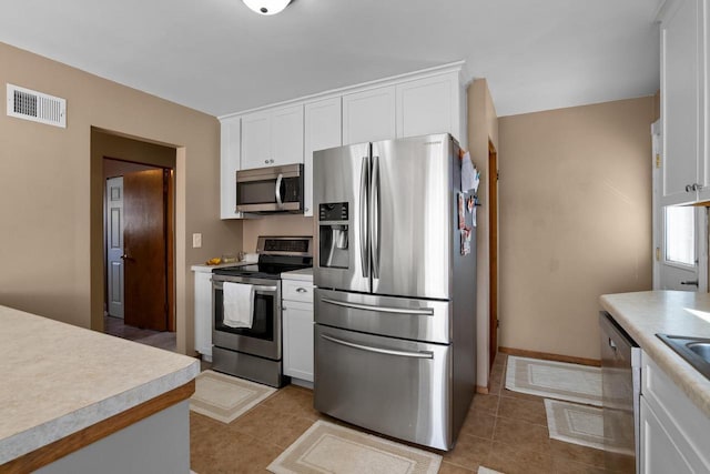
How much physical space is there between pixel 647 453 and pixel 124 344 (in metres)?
1.71

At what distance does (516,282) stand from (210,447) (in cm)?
303

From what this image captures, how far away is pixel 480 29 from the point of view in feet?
6.70

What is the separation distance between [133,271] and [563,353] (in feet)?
16.8

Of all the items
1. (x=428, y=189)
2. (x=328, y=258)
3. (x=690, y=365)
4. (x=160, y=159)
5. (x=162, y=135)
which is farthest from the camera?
(x=160, y=159)

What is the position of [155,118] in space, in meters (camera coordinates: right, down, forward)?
(-1.73, -1.03, 3.04)

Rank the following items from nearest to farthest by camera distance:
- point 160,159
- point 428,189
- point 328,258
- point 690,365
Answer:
point 690,365, point 428,189, point 328,258, point 160,159

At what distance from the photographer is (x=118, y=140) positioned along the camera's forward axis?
375 cm

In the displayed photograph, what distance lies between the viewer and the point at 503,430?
2236mm

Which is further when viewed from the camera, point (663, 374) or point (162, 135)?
point (162, 135)

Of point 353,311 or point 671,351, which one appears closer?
point 671,351

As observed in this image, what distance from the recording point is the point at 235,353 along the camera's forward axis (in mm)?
3010

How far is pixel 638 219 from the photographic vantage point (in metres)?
3.14

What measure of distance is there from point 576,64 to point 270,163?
8.48ft

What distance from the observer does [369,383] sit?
2133mm

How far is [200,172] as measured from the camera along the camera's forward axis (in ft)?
11.3

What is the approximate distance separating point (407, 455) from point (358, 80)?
259 centimetres

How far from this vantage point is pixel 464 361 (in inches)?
88.8

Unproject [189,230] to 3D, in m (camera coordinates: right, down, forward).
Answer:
(-1.58, -0.06, 3.33)

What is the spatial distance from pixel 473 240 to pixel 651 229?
1.83 metres

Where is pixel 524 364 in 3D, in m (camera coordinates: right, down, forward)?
(1.59, 1.20, 3.29)

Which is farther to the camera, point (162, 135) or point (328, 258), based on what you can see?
point (162, 135)

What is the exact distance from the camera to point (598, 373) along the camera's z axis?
3.07 meters
